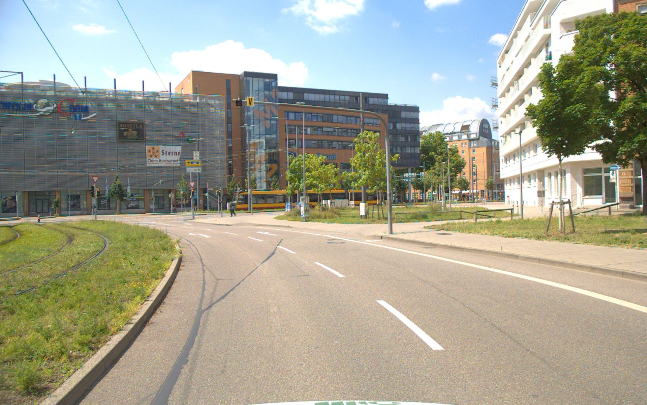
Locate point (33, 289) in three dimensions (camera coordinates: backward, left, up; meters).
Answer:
(-9.90, 5.37, -1.56)

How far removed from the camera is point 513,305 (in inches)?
322

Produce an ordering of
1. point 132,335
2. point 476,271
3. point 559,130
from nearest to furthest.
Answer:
point 132,335
point 476,271
point 559,130

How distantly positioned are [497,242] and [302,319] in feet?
41.1

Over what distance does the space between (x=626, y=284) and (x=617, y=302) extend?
196cm

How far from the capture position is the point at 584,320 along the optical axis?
7.10m

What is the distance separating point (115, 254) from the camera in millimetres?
16647

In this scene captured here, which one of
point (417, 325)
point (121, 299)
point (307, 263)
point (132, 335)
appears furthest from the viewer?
point (307, 263)

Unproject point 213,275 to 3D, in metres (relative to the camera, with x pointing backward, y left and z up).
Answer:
(-12.09, 2.56, -1.62)

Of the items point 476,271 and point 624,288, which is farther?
point 476,271

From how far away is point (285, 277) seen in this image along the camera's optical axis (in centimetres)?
1169

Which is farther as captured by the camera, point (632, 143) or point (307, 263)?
point (632, 143)

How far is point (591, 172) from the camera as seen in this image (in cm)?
4526

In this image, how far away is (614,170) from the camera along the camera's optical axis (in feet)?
136

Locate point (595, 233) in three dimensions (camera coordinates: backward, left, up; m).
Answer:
(-19.20, -9.43, -1.15)

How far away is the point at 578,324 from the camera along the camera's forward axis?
686 centimetres

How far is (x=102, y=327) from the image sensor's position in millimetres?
6326

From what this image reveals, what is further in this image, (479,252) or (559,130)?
(559,130)

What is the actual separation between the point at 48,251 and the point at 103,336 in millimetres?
14600

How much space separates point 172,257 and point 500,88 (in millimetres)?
70373

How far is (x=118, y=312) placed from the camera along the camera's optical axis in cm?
725

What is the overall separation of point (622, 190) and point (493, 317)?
4081 centimetres

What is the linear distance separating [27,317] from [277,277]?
553 centimetres
